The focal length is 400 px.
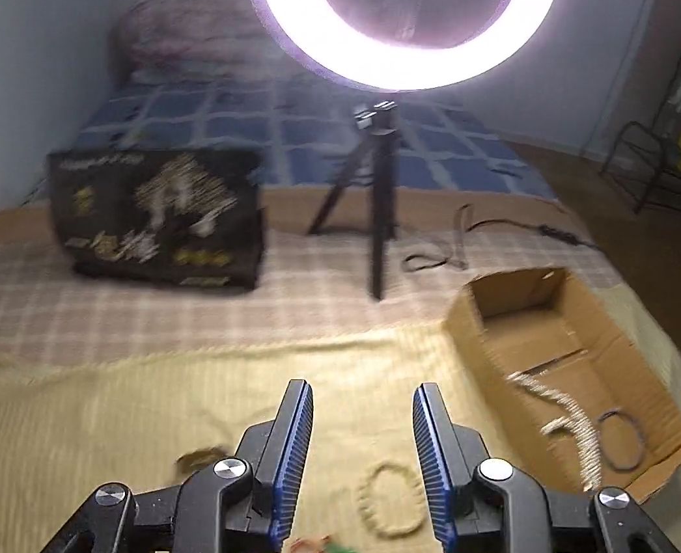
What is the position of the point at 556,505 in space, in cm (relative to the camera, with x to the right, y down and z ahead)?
(4.3, 4.6, 6.2)

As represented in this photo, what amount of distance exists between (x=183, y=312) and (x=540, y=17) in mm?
454

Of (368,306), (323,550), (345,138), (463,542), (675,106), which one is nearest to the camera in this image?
(463,542)

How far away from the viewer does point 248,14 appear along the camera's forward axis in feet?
2.814

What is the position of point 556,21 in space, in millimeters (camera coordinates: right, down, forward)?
(967, -1189, 1364)

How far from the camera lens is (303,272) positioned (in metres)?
0.446

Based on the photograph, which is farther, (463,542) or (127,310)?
(127,310)

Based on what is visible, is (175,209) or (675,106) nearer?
(175,209)

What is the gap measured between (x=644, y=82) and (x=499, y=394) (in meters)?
2.338

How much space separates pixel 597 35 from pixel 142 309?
216.3 cm

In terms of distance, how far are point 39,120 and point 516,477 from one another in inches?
32.64

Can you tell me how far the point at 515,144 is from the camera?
1813 mm

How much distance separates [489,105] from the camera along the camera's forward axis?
1.681 m

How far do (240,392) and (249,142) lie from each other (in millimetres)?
511

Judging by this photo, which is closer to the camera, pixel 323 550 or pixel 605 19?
pixel 323 550

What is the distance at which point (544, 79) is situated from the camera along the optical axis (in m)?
1.588

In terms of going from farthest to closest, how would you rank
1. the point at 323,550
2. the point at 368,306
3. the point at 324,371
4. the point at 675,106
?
the point at 675,106 > the point at 368,306 > the point at 324,371 > the point at 323,550

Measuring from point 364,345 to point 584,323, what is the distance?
10.22 inches

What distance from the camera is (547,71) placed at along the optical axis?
1561 millimetres

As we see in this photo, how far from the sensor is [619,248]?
1262mm

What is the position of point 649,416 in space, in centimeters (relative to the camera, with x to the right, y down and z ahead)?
(32.4, 14.5, 31.0)

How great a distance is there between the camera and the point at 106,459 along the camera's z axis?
25.7 centimetres

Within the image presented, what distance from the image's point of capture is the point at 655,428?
30.0 centimetres
